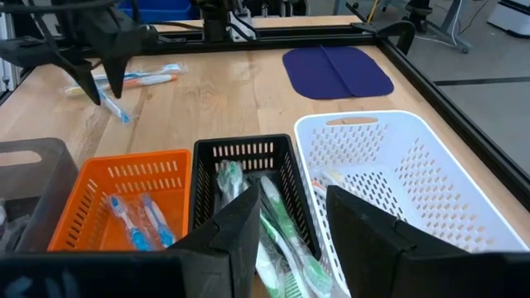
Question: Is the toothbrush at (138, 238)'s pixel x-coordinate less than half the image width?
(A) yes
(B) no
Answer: (A)

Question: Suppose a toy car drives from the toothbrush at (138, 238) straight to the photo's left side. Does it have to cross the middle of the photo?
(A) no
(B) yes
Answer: (A)

